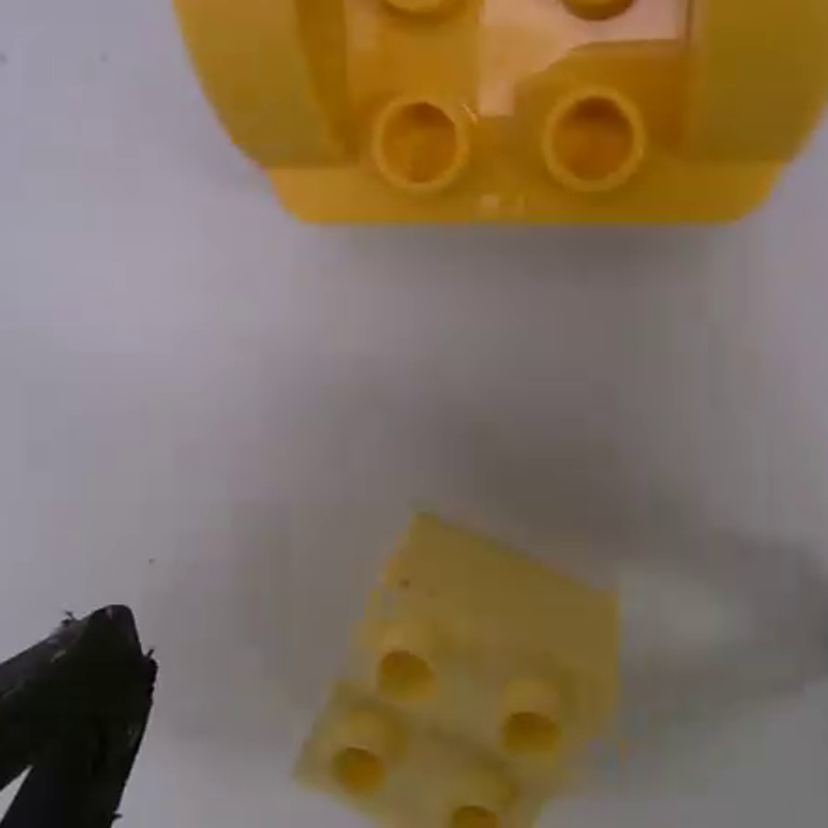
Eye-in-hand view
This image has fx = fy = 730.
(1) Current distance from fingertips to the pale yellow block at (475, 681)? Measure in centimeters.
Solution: 0.6 cm.
